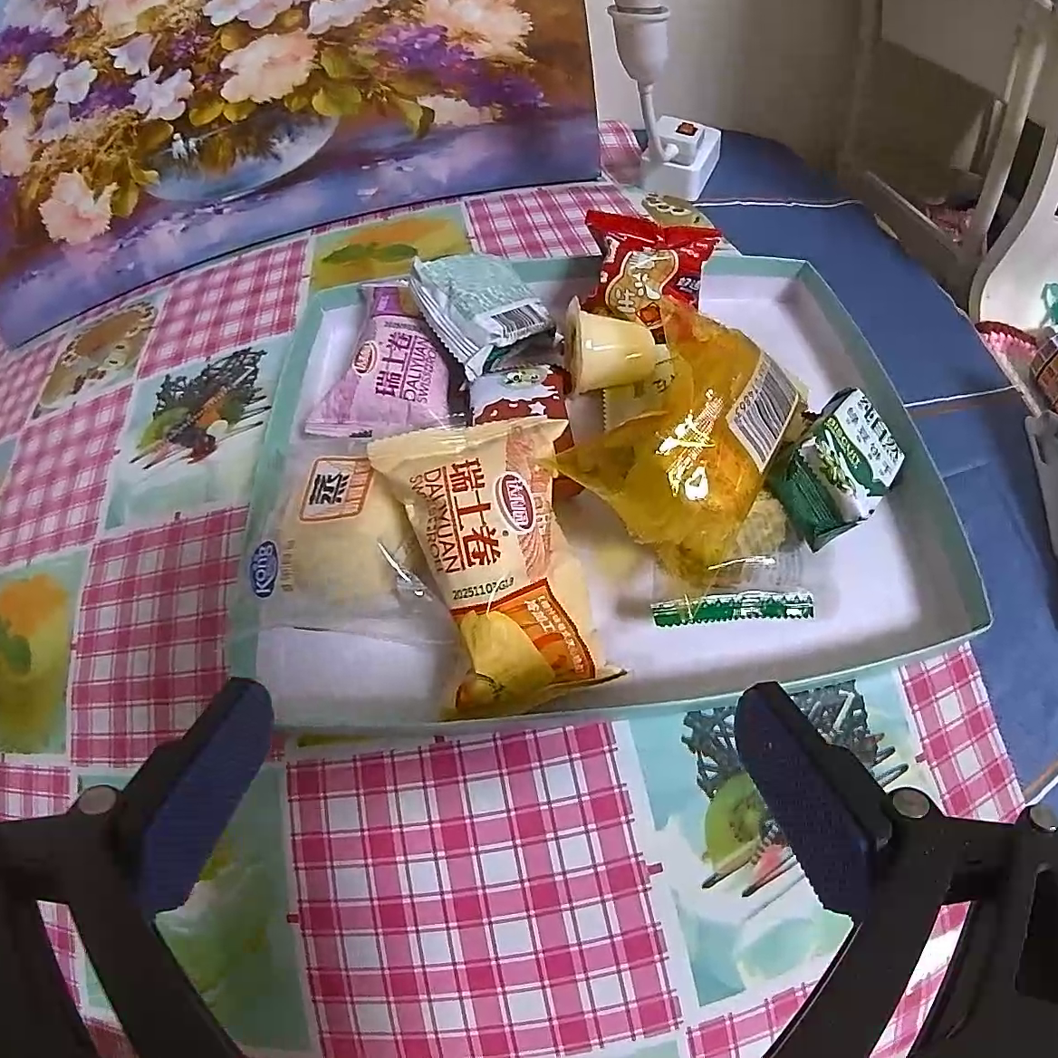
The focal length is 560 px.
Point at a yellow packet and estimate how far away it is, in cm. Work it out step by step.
Position in the image: (471, 487)
Edges: (464, 429), (526, 709)
Size in pixels = sqrt((526 - 464)**2 + (709 - 429)**2) = 287 px
Actual size ~ 9.3 cm
Distance from the camera = focal length * actual size / size in pixels = 560 * 9.3 / 287 = 18.1 cm
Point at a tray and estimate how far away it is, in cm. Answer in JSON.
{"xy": [899, 585], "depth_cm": 19.2}
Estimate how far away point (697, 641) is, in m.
0.193
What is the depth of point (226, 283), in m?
0.355
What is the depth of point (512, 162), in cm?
36.6
